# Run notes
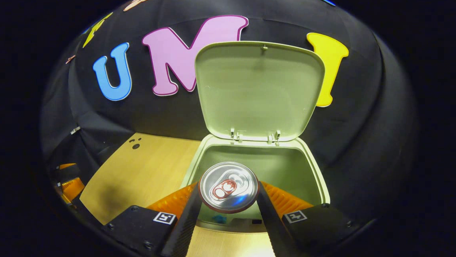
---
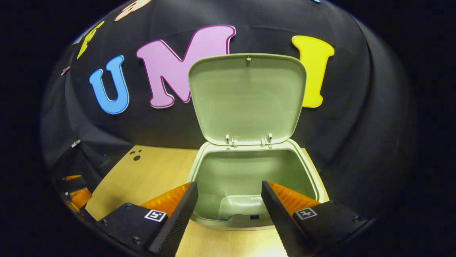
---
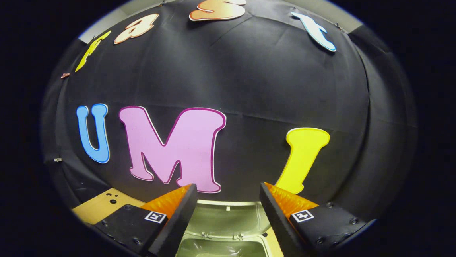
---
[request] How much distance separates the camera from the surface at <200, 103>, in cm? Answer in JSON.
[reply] {"value_cm": 31.0}
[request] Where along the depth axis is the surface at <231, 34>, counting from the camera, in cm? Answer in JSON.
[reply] {"value_cm": 27.0}
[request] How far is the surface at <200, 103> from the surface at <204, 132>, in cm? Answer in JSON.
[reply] {"value_cm": 8.3}
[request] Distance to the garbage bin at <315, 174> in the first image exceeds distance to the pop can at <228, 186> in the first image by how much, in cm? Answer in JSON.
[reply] {"value_cm": 3.7}
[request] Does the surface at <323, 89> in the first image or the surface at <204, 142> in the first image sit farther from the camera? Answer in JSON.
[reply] {"value": "surface at <323, 89> in the first image"}
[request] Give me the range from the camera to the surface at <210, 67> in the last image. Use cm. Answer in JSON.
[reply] {"value_cm": 29.3}
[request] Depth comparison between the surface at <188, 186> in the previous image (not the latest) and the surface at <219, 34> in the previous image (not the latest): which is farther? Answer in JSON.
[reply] {"value": "surface at <219, 34> in the previous image (not the latest)"}
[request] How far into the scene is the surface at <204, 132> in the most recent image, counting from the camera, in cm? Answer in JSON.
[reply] {"value_cm": 32.4}
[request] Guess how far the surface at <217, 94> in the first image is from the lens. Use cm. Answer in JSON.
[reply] {"value_cm": 19.8}
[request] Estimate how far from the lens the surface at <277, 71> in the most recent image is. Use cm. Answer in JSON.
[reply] {"value_cm": 28.8}
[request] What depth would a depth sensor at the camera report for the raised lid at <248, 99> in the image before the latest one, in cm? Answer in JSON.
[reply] {"value_cm": 20.8}
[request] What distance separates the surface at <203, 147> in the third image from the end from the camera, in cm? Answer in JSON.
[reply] {"value_cm": 23.8}
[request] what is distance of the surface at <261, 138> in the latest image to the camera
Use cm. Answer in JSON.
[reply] {"value_cm": 32.4}
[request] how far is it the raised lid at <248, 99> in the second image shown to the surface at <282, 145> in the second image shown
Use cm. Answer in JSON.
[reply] {"value_cm": 13.9}
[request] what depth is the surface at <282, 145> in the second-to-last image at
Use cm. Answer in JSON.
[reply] {"value_cm": 25.8}
